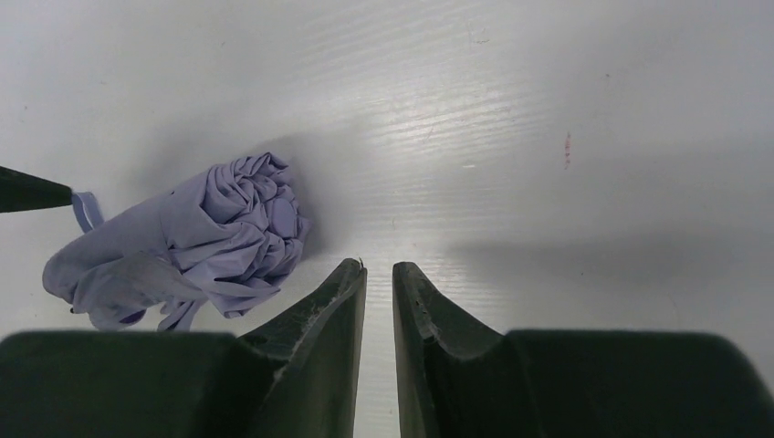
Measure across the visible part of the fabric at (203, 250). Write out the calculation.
Real size: about 14.2 cm
Endpoints: (72, 305), (297, 211)
Apparent size = sqrt((297 - 72)^2 + (305 - 211)^2) = 244 px
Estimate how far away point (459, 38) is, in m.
0.19
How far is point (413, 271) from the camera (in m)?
0.12
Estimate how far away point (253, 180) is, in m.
0.20
